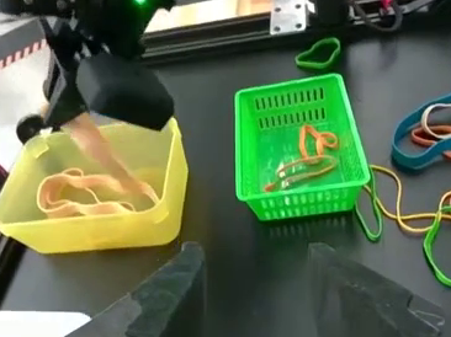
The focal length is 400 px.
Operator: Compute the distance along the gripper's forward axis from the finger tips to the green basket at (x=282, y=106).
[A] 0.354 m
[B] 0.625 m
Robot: A
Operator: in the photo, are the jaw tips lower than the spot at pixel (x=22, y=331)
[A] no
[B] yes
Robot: A
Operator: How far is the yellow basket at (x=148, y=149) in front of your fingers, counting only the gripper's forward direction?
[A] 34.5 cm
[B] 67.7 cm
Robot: A
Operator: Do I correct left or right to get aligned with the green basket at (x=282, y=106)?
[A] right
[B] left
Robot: A
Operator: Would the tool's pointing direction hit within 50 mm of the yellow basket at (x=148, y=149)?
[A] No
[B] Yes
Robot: A
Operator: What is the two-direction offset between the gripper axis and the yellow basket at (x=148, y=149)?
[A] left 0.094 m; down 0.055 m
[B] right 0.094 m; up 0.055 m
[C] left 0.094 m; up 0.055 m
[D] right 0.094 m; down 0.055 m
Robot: A
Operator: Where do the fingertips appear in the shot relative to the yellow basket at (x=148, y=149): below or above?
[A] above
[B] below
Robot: B
